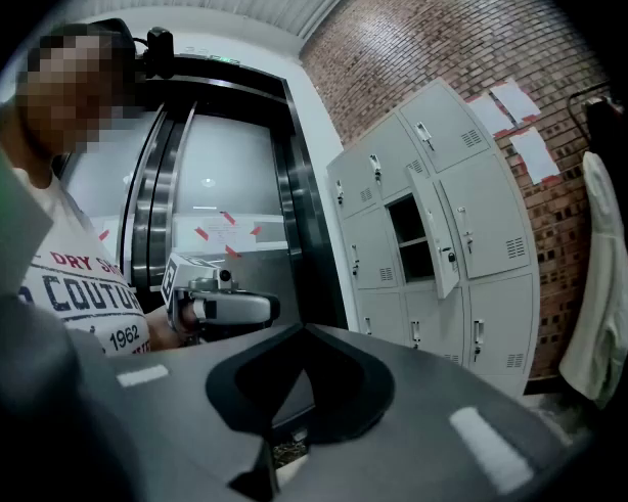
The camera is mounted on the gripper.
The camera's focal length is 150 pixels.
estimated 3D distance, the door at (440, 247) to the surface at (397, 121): 68.0 centimetres
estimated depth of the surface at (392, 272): 73.5 centimetres
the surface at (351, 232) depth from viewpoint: 93.0 centimetres
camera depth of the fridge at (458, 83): no fridge in view
